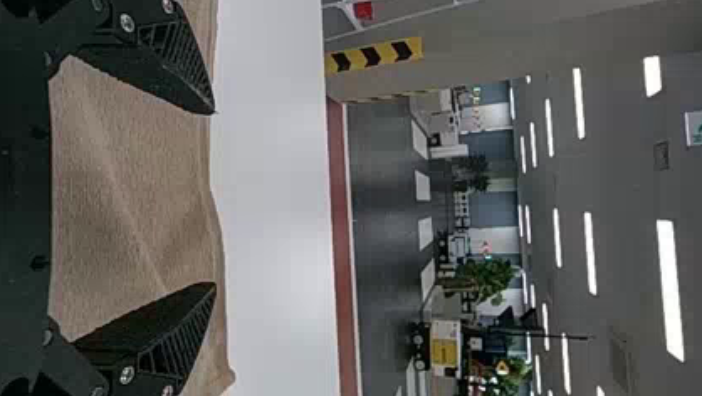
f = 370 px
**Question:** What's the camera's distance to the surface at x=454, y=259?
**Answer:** 918 cm

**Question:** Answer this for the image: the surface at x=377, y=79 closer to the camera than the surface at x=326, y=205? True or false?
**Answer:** False

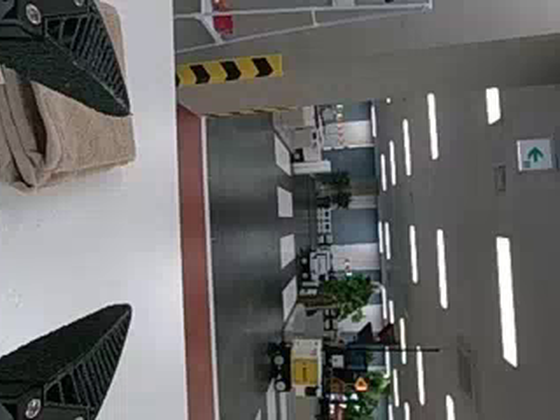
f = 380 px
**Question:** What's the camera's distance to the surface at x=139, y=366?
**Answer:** 51 cm

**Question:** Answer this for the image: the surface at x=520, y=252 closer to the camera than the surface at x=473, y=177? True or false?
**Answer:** True

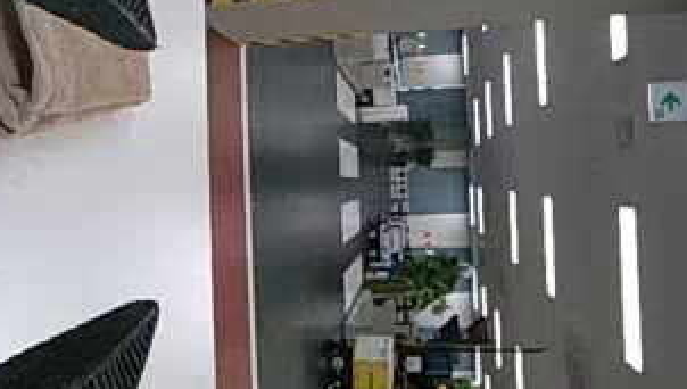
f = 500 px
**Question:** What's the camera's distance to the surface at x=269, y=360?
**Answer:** 378 cm

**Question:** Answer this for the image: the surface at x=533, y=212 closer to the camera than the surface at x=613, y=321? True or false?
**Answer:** False

